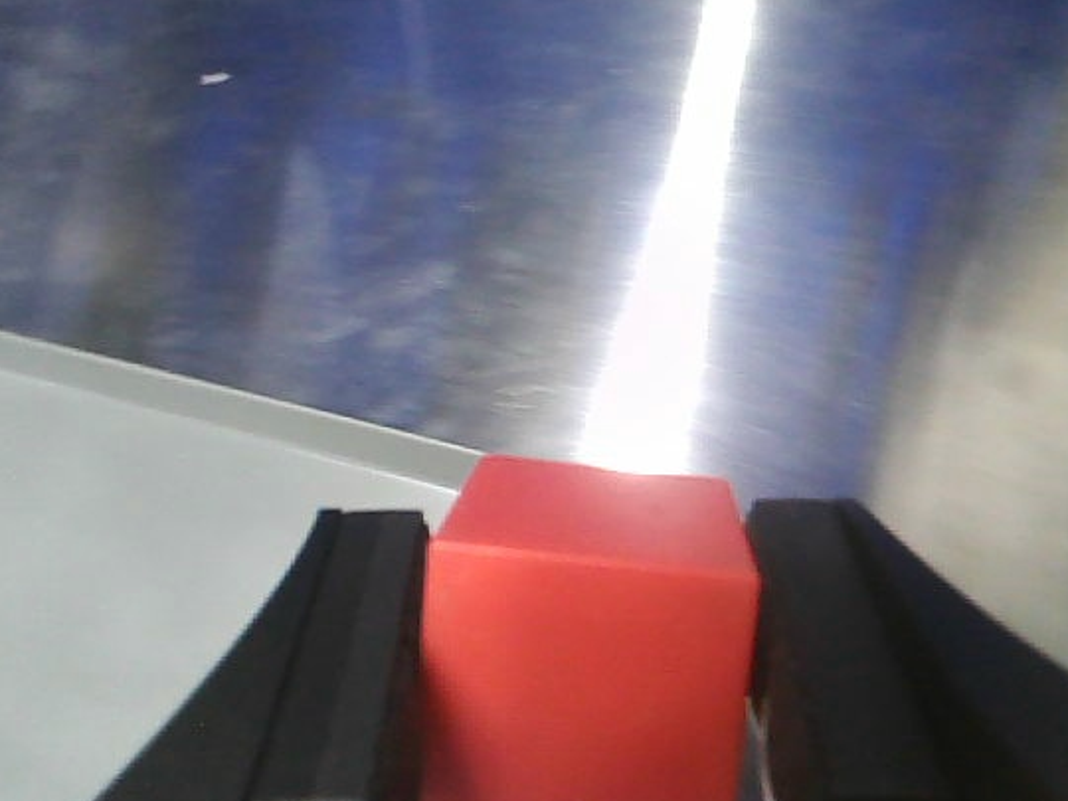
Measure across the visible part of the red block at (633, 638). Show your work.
Actual size ≈ 3.3 cm
Edge pixels: (423, 635), (752, 641)
Size in the image = sqrt((752 - 423)^2 + (641 - 635)^2) = 329 px
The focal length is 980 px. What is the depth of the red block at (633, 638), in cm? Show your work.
Distance = focal length * actual size / size in the image = 980 * 3.3 / 329 = 9.8 cm
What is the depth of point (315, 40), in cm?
41.9
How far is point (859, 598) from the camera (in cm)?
9.8
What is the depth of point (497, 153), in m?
0.383
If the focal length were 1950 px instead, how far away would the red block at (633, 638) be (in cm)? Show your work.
Distance = focal length * actual size / size in the image = 1950 * 3.3 / 329 = 19.6 cm
